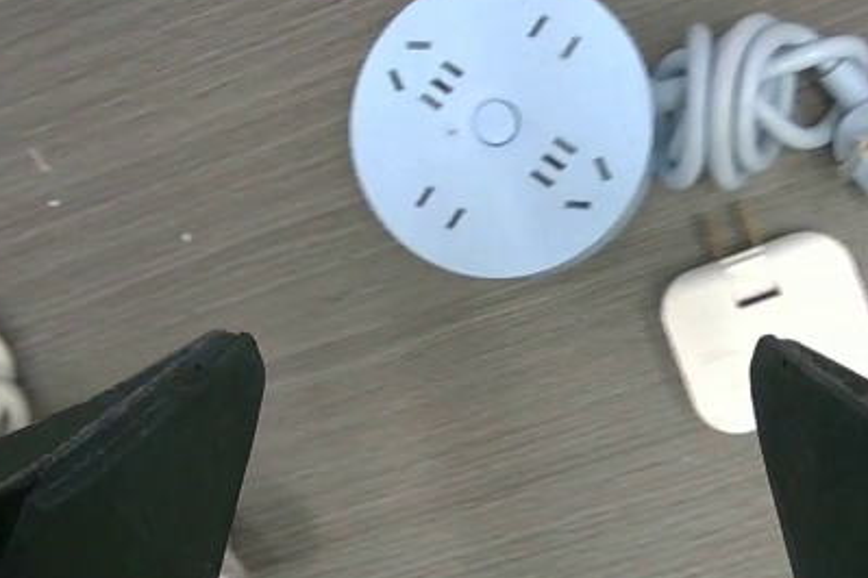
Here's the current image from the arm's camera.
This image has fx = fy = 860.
Could the gripper sweep through the whole left half of the photo and hit the white charger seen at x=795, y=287? no
Going to the round blue socket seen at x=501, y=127 after the white charger, would the gripper head right or left? left
